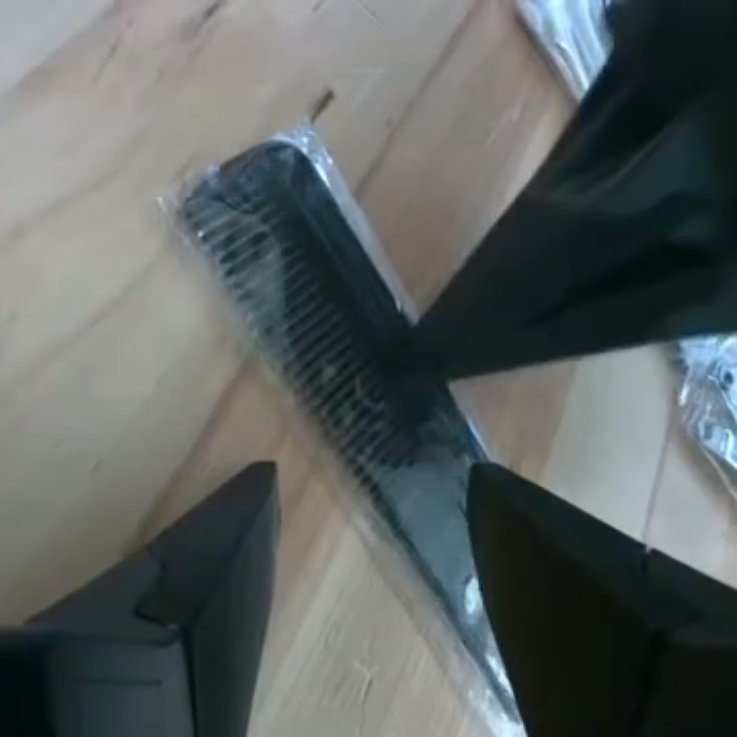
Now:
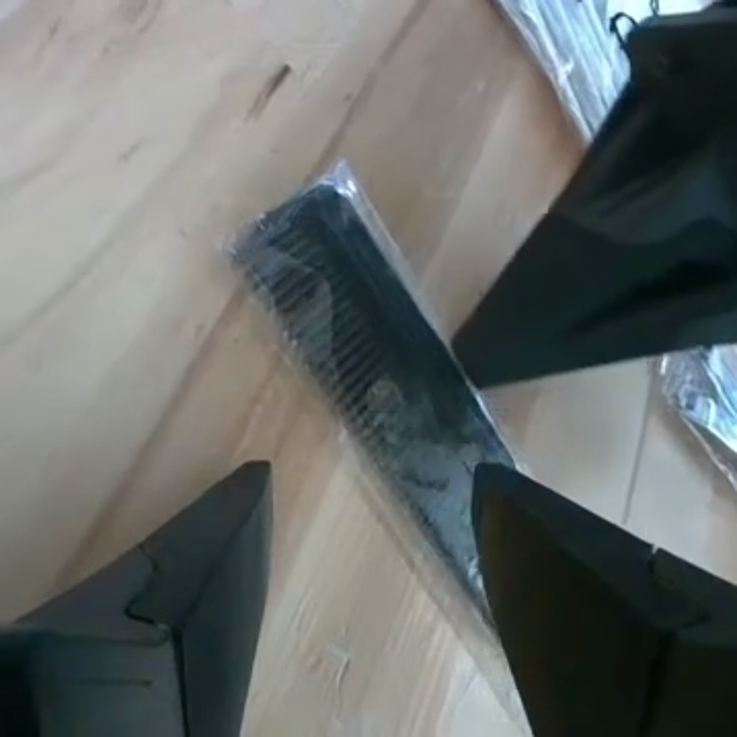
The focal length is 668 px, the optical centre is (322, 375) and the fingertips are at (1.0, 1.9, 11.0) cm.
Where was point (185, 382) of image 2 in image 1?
[224, 401]
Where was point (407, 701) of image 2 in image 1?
[426, 723]
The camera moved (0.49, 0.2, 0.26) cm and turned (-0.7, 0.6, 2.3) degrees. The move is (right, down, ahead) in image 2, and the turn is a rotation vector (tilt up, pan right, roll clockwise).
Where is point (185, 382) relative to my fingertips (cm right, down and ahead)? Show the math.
Match in image 1: (224, 401)
Lens distortion: small
Without the rotation = (224, 401) rotated by (0.7, -0.6, -2.3) degrees = (218, 397)
Disparity in x = 218 − 185 = 33 px
Pixels from centre = 218 − 322 = -104 px
Depth = (focal length × move right − pixels from centre × move ahead) ÷ disparity = (668 × 0.49 − (-104) × 0.26) ÷ 33 = (327.32 − (-27.04)) ÷ 33 = 354.36 ÷ 33 = 10.7 cm
Right of the camera = (x − centre x) × depth ÷ focal length = (185 − 322) × 10.7 ÷ 668 = -2.2 cm
Down from the camera = (y − centre y) × depth ÷ focal length = (382 − 375) × 10.7 ÷ 668 = 0.1 cm
From the fingertips = (right, down, depth) − fingertips = (-2.2, 0.1, 10.7) − (1.0, 1.9, 11.0) = (-3.2, -1.8, -0.3) cm
If I closed now, would that point be between the fingertips? maybe
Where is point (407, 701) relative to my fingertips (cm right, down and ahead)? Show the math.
Match in image 1: (426, 723)
Lens distortion: small
Without the rotation = (426, 723) rotated by (0.7, -0.6, -2.3) degrees = (432, 708)
Disparity in x = 432 − 407 = 25 px
Pixels from centre = 432 − 322 = 110 px
Depth = (focal length × move right − pixels from centre × move ahead) ÷ disparity = (668 × 0.49 − 110 × 0.26) ÷ 25 = (327.32 − 28.6) ÷ 25 = 298.72 ÷ 25 = 11.9 cm
Right of the camera = (x − centre x) × depth ÷ focal length = (407 − 322) × 11.9 ÷ 668 = 1.5 cm
Down from the camera = (y − centre y) × depth ÷ focal length = (701 − 375) × 11.9 ÷ 668 = 5.8 cm
From the fingertips = (right, down, depth) − fingertips = (1.5, 5.8, 11.9) − (1.0, 1.9, 11.0) = (0.5, 3.9, 0.9) cm
If I closed now, would that point be between the fingertips? no
